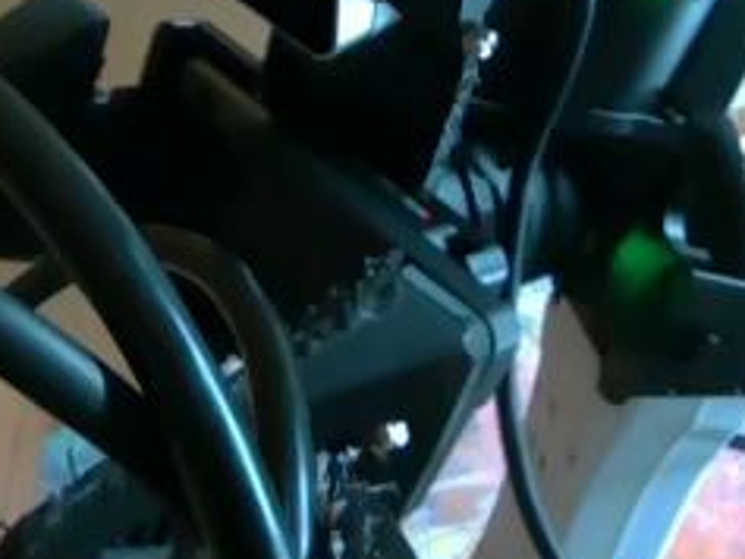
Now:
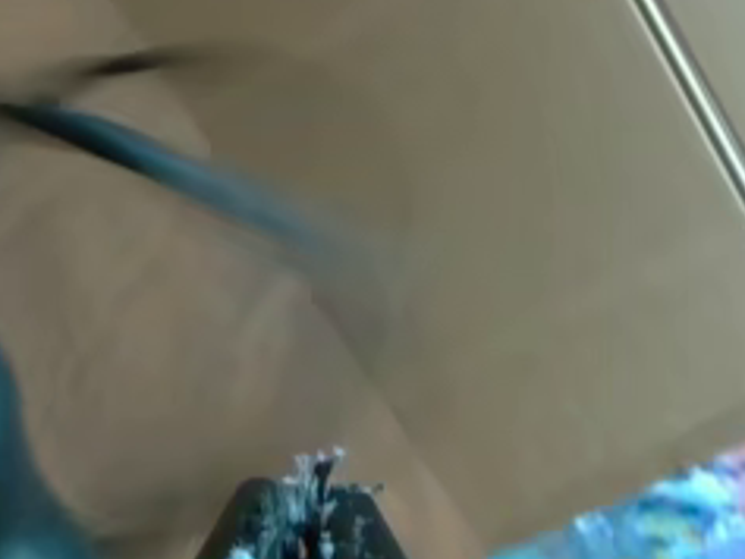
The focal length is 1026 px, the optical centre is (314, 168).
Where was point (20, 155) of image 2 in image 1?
out of view
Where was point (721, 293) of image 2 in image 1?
hidden
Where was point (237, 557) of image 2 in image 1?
on the gripper
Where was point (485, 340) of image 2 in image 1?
hidden
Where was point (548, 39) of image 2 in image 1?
out of view
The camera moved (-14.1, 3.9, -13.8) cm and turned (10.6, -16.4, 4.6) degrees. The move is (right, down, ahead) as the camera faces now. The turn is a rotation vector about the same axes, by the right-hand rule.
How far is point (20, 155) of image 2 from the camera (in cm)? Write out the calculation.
Match in image 1: out of view, so can't triangulate
Depth by eye ≈ 69.9 cm
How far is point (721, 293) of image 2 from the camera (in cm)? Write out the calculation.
Match in image 1: hidden, so can't triangulate
Depth by eye ≈ 104.8 cm
